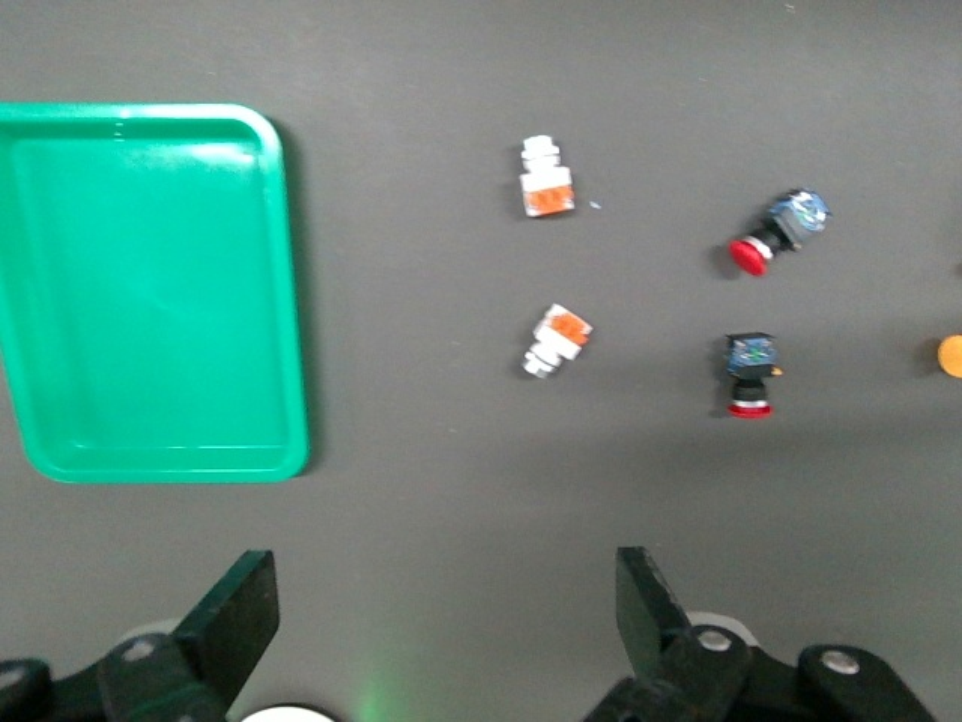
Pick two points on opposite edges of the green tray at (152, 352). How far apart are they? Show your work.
Actual span ≈ 33.2 cm
Edges: (154, 104), (154, 480)
Span in the image = 480 − 104 = 376 px
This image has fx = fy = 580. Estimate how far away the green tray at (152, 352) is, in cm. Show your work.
Distance from the camera = focal length × actual span ÷ span in the image = 580 × 33.2 ÷ 376 = 51.2 cm
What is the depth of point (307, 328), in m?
0.538
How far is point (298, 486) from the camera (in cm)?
57.9
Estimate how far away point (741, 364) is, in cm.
52.0
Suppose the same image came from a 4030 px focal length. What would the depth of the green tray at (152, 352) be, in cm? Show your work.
Distance from the camera = focal length × actual span ÷ span in the image = 4030 × 33.2 ÷ 376 = 355.8 cm
